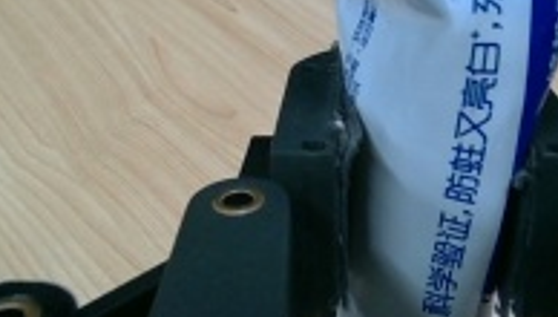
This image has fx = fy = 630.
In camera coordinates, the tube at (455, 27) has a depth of 6.7 centimetres.
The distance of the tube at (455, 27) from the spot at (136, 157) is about 34.0 centimetres.
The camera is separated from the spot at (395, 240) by 8.3 centimetres.
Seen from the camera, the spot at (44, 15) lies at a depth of 47.3 centimetres.
